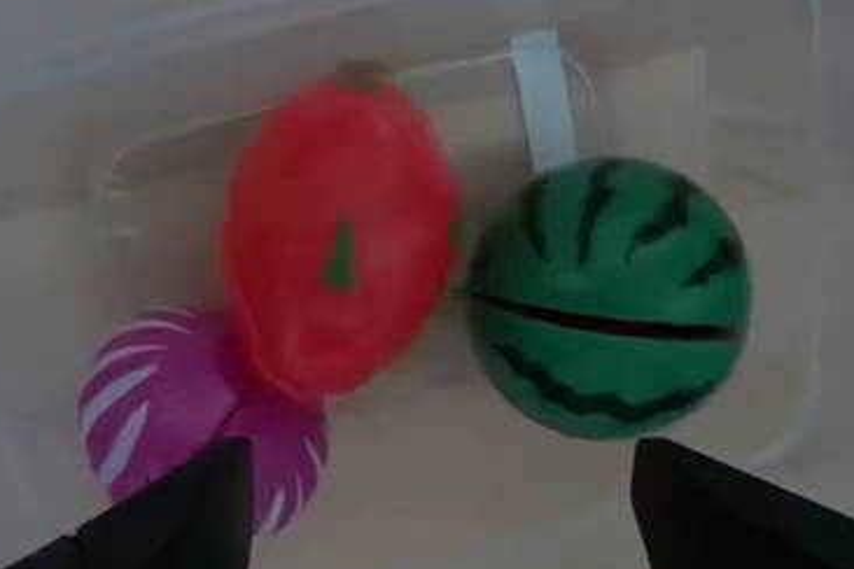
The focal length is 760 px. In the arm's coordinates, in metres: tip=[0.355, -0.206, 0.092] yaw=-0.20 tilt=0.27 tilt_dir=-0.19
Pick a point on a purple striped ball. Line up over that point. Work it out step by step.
Purple striped ball: at (176, 411)
Where the gripper would land: (367, 369)
Error right in the image ≈ -0.038 m
Error up in the image ≈ -0.009 m
Image right, in the arm's axes = (cos(yaw), sin(yaw)) = (cos(-0.20), sin(-0.20)) = (0.980, -0.199)
Image up, in the arm's axes = (-sin(yaw), cos(yaw)) = (0.199, 0.980)
Move = error right × image right + error up × image up = -0.038 × (0.980, -0.199) + (-0.009) × (0.199, 0.980) = (-0.039, -0.001) m
Target = tip + move = (0.355, -0.206) + (-0.039, -0.001) = (0.316, -0.207) m
Length of the move = √((-0.039)² + (-0.001)²) = 0.039 m
Lined up before moving (within 0.02 m)? 0.039 ≥ 0.02, so no
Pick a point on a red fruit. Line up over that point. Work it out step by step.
Red fruit: at (337, 239)
Where the gripper would land: (367, 369)
Error right in the image ≈ -0.006 m
Error up in the image ≈ 0.026 m
Image right, in the arm's axes = (cos(yaw), sin(yaw)) = (cos(-0.20), sin(-0.20)) = (0.980, -0.199)
Image up, in the arm's axes = (-sin(yaw), cos(yaw)) = (0.199, 0.980)
Move = error right × image right + error up × image up = -0.006 × (0.980, -0.199) + 0.026 × (0.199, 0.980) = (-0.001, 0.027) m
Target = tip + move = (0.355, -0.206) + (-0.001, 0.027) = (0.354, -0.179) m
Length of the move = √((-0.001)² + 0.027²) = 0.027 m
Lined up before moving (within 0.02 m)? 0.027 ≥ 0.02, so no
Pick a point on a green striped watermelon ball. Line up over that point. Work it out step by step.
Green striped watermelon ball: at (607, 294)
Where the gripper would land: (367, 369)
Error right in the image ≈ 0.044 m
Error up in the image ≈ 0.015 m
Image right, in the arm's axes = (cos(yaw), sin(yaw)) = (cos(-0.20), sin(-0.20)) = (0.980, -0.199)
Image up, in the arm's axes = (-sin(yaw), cos(yaw)) = (0.199, 0.980)
Move = error right × image right + error up × image up = 0.044 × (0.980, -0.199) + 0.015 × (0.199, 0.980) = (0.046, 0.006) m
Target = tip + move = (0.355, -0.206) + (0.046, 0.006) = (0.401, -0.200) m
Length of the move = √(0.046² + 0.006²) = 0.046 m
Lined up before moving (within 0.02 m)? 0.046 ≥ 0.02, so no
